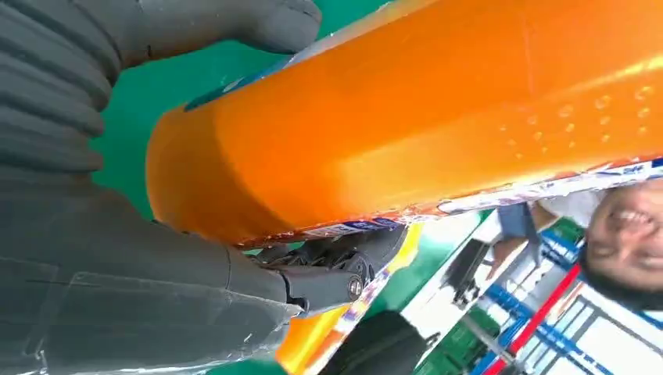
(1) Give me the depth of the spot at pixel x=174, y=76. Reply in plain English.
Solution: The z-distance from the camera to the spot at pixel x=174, y=76 is 0.234 meters.
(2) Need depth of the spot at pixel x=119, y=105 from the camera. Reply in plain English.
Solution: The distance from the camera to the spot at pixel x=119, y=105 is 0.221 meters.
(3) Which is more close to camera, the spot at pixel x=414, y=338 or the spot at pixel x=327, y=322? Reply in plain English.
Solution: Of the spot at pixel x=414, y=338 and the spot at pixel x=327, y=322, the lower depth value goes to the spot at pixel x=327, y=322.
